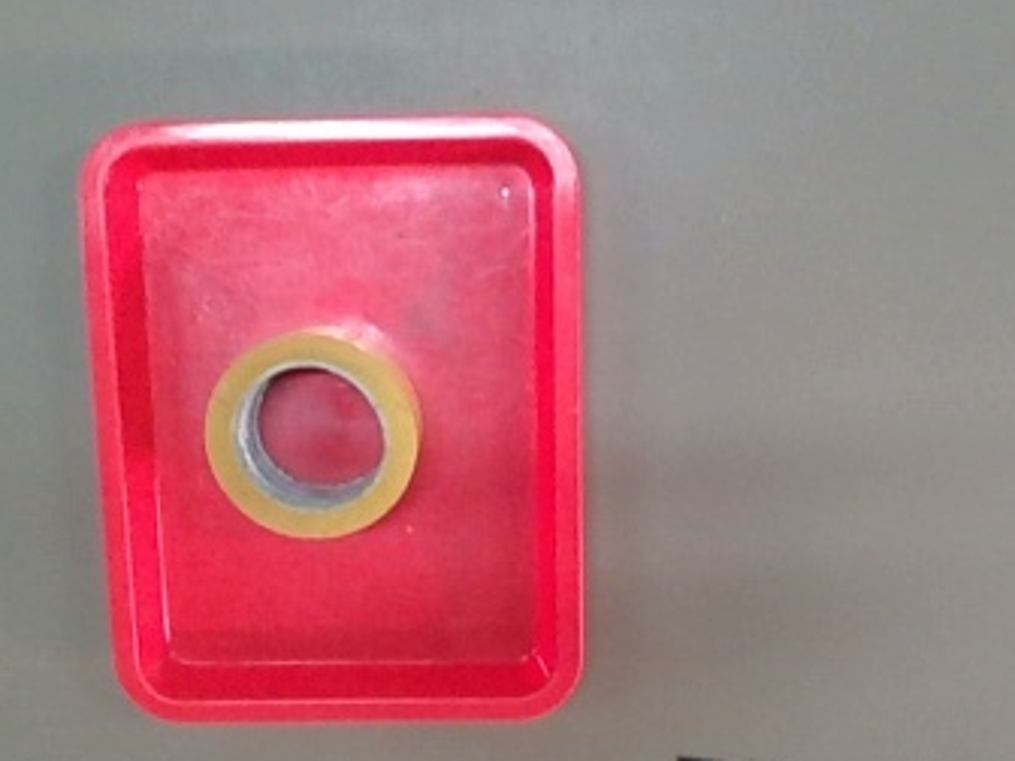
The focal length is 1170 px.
1. In this picture, how far from the camera is the tape seen at (300, 508) in mm? Digits only.
626
2. Looking at the red tray, how wide is it in mm? Digits only.
263
3. How broad is the tape seen at (300, 508) in mm? Digits only.
111
4. Let me know the depth of the red tray. In mm, please. Digits only.
652
